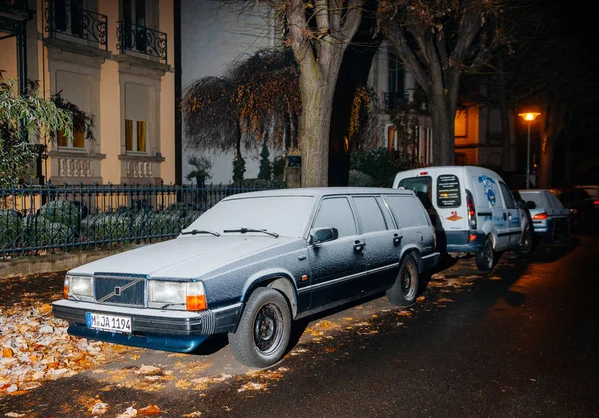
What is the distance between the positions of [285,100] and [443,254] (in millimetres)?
10374

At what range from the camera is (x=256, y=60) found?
21.6 metres

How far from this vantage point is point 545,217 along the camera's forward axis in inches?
617

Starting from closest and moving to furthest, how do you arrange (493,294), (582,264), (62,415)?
(62,415) < (493,294) < (582,264)

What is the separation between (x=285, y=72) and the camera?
65.9 feet

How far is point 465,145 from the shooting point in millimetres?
50594

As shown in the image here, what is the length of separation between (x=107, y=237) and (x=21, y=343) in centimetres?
572

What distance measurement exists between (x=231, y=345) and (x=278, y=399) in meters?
0.80

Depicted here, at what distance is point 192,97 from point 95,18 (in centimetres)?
492

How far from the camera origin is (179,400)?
4.55m

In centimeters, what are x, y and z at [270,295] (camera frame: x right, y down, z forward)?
(-29, 84, 529)

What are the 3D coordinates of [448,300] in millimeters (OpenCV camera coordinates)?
(2333, 1436, 8539)

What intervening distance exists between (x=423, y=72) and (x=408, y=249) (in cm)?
1116

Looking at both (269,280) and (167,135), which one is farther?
(167,135)

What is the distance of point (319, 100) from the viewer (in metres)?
10.8

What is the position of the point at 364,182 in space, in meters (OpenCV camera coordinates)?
(2.50, -1.03, 20.91)

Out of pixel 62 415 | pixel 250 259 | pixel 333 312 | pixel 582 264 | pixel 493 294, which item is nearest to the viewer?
pixel 62 415

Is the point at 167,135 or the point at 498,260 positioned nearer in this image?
the point at 498,260

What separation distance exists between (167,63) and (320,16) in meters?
11.9

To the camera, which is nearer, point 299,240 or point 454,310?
point 299,240

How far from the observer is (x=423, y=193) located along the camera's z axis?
1111 cm

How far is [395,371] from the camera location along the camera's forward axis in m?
5.23

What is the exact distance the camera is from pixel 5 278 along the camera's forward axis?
30.8 ft
